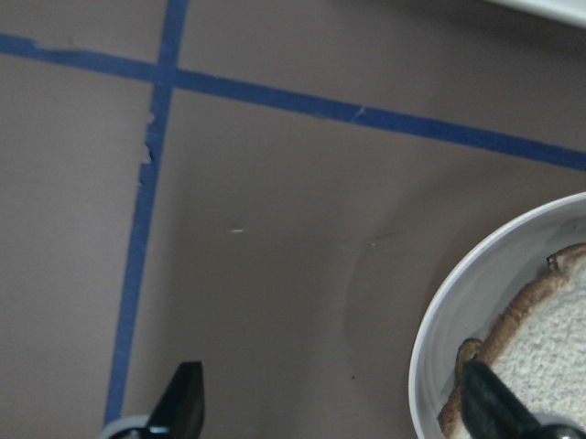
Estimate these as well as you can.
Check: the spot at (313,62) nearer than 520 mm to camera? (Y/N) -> Y
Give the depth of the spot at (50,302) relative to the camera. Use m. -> 0.235 m, roughly.
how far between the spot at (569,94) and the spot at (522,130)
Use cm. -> Just about 2.9 cm.
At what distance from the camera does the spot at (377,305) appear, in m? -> Roughly 0.242 m from the viewpoint.
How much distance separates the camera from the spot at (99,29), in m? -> About 0.204 m.
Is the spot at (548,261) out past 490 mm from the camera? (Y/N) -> N
